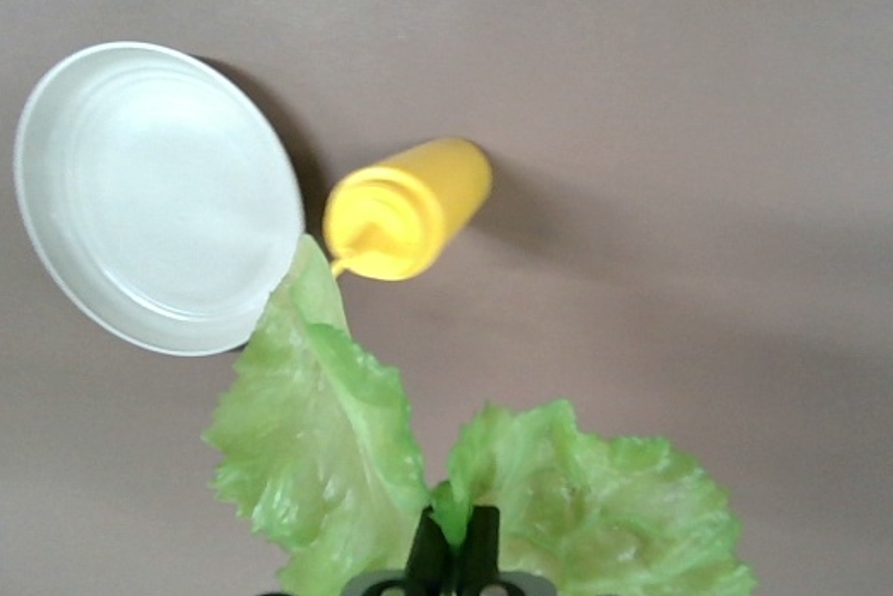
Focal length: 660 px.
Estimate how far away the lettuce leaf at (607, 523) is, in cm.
16.3
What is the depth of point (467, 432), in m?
0.156
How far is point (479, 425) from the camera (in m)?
0.157
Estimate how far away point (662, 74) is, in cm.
36.1
